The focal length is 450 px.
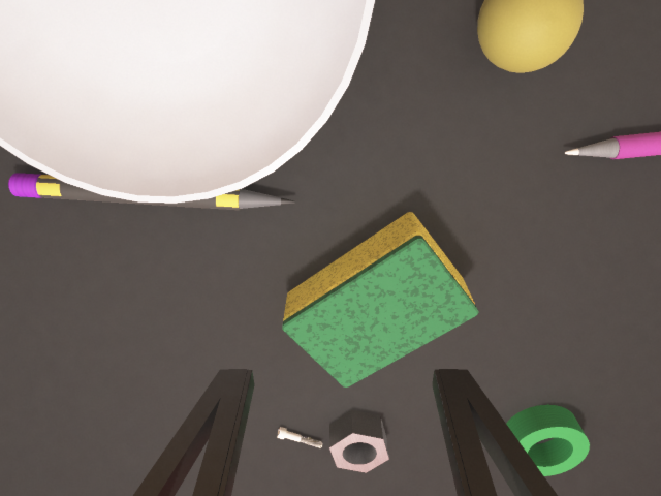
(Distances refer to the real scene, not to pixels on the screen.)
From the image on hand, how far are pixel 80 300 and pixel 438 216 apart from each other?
224 millimetres

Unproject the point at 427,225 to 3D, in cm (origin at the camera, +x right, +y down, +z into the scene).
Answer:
(5.5, -1.3, 25.2)

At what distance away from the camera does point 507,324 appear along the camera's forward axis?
286 millimetres

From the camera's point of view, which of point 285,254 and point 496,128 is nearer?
point 496,128

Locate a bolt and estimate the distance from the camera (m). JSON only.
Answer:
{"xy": [297, 437], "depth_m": 0.331}

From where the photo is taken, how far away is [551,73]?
0.697 ft

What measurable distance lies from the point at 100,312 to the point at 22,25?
6.47 inches

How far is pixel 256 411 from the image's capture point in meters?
0.326

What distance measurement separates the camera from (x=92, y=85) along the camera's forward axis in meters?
0.206

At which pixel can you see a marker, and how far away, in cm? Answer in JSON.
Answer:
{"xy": [68, 191], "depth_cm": 22.9}

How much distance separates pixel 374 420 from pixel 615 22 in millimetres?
274

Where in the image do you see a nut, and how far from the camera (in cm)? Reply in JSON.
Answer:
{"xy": [358, 431], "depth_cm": 30.9}

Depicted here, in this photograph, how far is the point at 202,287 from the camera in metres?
0.273

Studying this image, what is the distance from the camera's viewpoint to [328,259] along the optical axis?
0.263 metres

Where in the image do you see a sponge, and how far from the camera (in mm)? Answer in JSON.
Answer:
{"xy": [378, 303], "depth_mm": 236}

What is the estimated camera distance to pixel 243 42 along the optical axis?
7.95 inches

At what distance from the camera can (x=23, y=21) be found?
0.628 feet

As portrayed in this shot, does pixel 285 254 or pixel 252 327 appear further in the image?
pixel 252 327

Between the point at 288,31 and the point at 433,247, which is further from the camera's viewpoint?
the point at 433,247

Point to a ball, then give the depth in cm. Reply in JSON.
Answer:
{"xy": [528, 31], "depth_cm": 16.9}

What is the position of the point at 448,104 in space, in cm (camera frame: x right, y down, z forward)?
(5.8, -7.0, 21.9)

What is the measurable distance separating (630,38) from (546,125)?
4.9 cm
